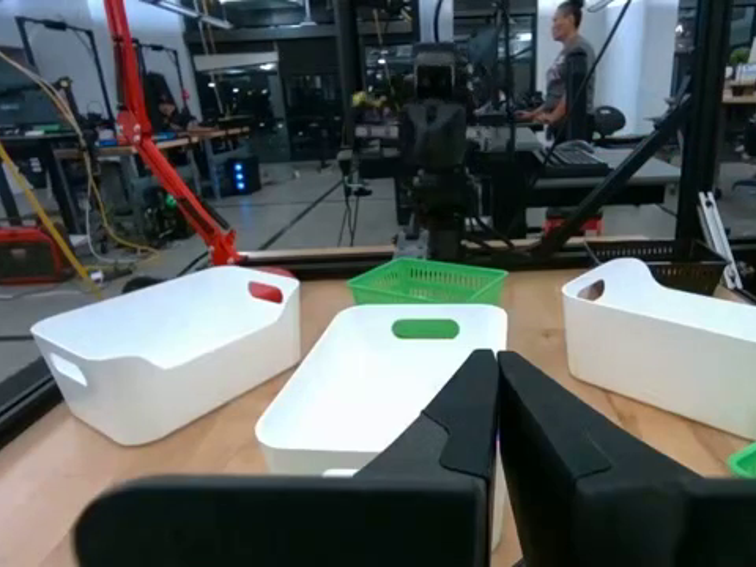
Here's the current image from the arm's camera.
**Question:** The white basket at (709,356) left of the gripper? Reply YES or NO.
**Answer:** NO.

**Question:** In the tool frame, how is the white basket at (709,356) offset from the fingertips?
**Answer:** Right: 180mm; down: 116mm; forward: 231mm.

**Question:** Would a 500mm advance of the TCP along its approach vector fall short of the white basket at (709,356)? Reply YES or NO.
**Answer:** NO.

